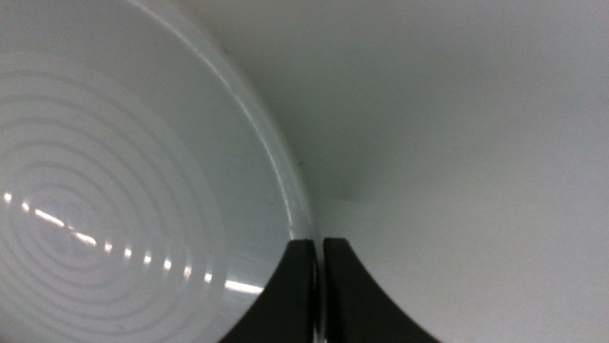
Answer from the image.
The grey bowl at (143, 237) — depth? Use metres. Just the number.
0.142

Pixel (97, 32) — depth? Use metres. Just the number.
0.120

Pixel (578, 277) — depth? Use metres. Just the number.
0.135

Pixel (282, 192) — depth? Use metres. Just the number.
0.131

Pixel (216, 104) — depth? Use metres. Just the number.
0.123

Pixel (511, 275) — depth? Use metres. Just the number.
0.139

